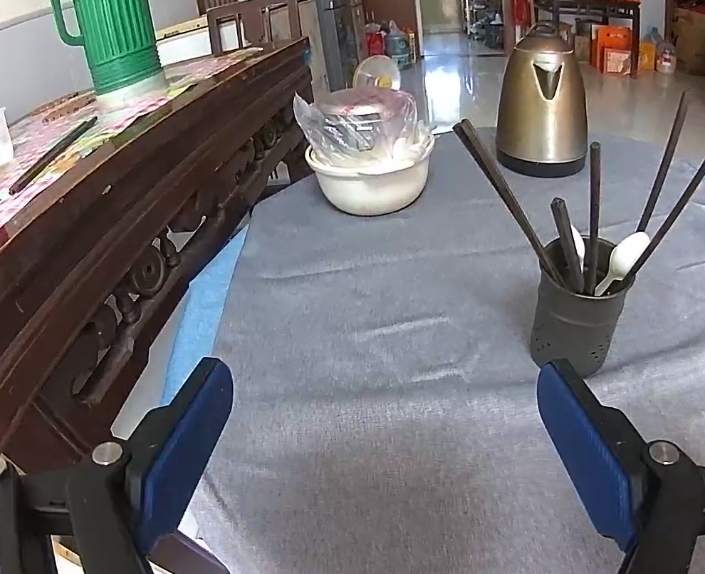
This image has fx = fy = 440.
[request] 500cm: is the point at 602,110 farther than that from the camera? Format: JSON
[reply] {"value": false}
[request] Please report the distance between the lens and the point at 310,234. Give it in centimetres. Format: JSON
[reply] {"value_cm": 57.5}
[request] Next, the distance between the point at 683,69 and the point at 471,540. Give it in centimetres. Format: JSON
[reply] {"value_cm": 511.7}
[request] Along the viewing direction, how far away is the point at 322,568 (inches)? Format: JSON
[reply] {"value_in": 10.0}
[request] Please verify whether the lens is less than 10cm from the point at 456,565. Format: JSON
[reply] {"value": false}
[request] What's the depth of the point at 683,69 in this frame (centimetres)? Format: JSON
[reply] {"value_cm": 320.5}
